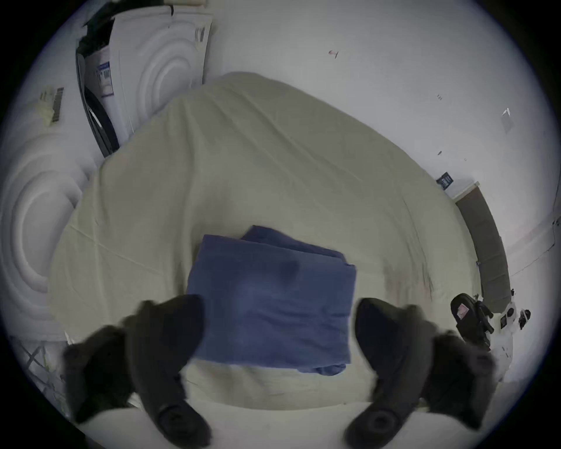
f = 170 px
Of the two, point (x=301, y=136) and point (x=243, y=135), the one nearest the camera is point (x=243, y=135).
The estimated depth of point (x=419, y=248) from the camera is 0.36m.
Of the two, point (x=211, y=213) and point (x=360, y=196), the farther is point (x=360, y=196).
Point (x=247, y=230) is at a depth of 0.23m.
The estimated distance from point (x=247, y=230) to point (x=243, y=135) is 0.23m.
Point (x=263, y=159) sits 0.30m from the camera.
